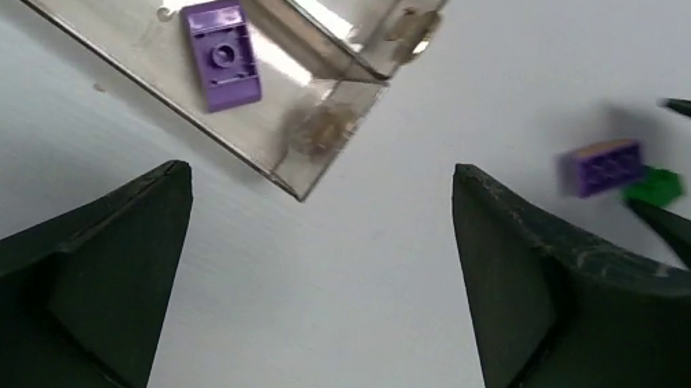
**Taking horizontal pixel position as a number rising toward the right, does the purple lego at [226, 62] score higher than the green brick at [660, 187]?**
No

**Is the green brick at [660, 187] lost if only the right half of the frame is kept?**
No

